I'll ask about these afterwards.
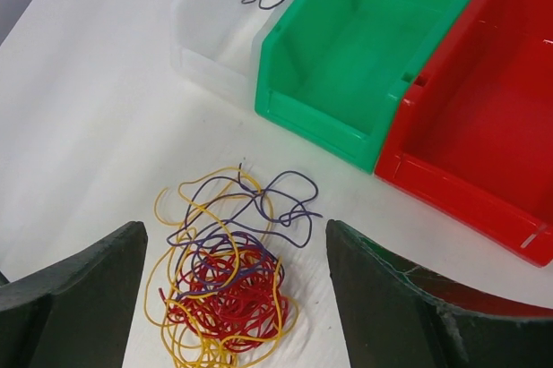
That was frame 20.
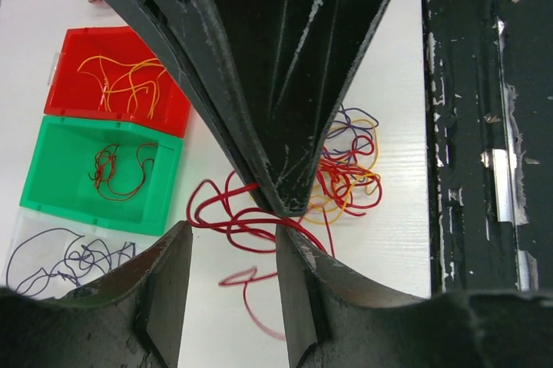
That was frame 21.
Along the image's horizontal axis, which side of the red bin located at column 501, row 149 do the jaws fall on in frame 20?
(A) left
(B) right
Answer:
A
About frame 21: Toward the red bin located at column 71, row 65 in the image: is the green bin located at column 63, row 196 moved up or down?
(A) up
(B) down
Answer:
A
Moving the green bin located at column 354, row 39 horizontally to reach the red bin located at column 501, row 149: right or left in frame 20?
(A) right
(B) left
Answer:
A
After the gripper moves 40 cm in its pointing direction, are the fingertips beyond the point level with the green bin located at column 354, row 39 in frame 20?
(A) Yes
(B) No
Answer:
A
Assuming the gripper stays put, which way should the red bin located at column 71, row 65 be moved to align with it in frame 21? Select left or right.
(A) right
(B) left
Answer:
A
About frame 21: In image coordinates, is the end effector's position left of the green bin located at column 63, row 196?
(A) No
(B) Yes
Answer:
A
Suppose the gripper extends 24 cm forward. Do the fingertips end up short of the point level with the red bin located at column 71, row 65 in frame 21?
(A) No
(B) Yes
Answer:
B
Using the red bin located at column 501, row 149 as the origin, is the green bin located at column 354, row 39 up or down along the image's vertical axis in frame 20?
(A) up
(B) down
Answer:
A
